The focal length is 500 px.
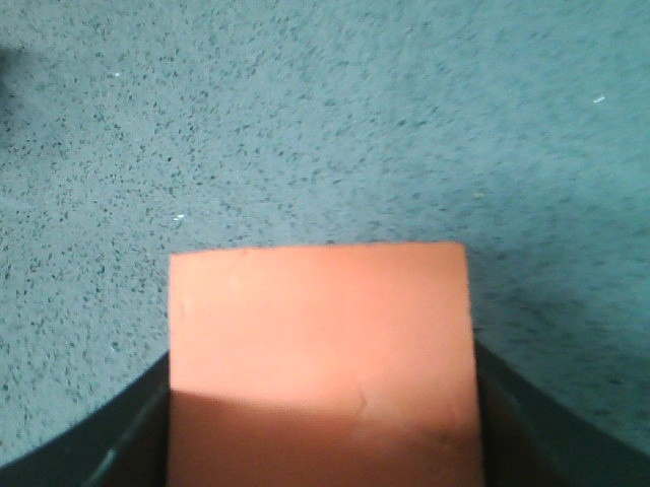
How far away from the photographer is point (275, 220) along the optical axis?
237 mm

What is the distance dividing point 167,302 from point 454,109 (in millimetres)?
163

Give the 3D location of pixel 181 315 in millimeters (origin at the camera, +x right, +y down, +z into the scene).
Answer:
(-27, 16, 98)

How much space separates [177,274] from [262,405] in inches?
1.24

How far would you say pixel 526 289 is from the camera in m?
0.209

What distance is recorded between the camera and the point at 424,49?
251 mm

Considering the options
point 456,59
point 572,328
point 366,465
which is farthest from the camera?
point 456,59

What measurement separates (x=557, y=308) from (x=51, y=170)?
0.833 feet

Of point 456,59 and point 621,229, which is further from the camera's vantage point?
point 456,59

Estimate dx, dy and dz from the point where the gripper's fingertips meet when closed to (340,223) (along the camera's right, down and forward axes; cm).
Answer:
(0.6, -3.6, 11.4)

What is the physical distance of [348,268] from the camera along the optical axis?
0.101m

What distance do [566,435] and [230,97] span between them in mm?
230

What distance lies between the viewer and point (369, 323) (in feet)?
0.317

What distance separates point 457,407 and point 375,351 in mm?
17

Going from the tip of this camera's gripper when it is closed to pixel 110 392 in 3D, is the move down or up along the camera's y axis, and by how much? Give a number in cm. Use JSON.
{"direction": "down", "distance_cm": 4.0}

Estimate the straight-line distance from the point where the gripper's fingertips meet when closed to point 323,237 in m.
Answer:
0.117

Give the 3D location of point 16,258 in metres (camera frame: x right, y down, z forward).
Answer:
(-0.154, 0.013, 0.255)

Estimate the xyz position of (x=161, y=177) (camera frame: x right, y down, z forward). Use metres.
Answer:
(-0.081, -0.028, 0.254)

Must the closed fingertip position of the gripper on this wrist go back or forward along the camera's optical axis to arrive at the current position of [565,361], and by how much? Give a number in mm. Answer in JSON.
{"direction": "forward", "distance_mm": 82}

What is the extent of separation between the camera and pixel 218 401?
0.285 feet

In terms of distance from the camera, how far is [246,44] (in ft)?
0.883

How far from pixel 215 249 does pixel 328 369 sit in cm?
15.5

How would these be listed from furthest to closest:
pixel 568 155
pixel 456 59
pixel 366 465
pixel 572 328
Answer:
pixel 456 59, pixel 568 155, pixel 572 328, pixel 366 465

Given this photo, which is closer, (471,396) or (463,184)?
(471,396)

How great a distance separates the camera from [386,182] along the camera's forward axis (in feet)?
0.765

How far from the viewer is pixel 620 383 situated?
0.194 m

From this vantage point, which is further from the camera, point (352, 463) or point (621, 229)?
point (621, 229)
